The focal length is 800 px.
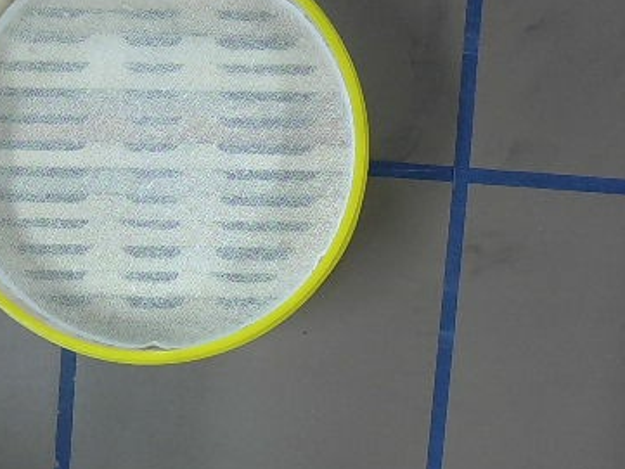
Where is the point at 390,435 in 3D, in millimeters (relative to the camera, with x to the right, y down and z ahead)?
(51, 133, 519)

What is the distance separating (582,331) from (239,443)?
0.779ft

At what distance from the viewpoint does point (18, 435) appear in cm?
52.8

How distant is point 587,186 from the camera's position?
0.51m

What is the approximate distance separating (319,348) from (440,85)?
18.7 centimetres

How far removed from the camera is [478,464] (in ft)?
1.69

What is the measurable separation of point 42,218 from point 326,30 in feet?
0.59

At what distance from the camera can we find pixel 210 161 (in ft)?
1.43

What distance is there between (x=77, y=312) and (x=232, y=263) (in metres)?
0.09

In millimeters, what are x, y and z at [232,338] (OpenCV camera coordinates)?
(-42, 55, 422)

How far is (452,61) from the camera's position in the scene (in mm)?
517

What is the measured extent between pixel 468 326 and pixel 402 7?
0.684ft

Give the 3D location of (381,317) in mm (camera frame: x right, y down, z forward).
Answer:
(45, 54, 519)

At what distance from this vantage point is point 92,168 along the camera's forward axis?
43.6 cm

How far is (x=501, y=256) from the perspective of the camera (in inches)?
20.31

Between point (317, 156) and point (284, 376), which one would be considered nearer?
point (317, 156)

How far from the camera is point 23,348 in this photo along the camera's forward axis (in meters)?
0.53

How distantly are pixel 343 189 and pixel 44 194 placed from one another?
159 millimetres

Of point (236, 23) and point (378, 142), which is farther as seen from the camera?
point (378, 142)

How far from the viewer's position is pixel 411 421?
51.8cm

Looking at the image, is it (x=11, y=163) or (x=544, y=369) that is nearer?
(x=11, y=163)
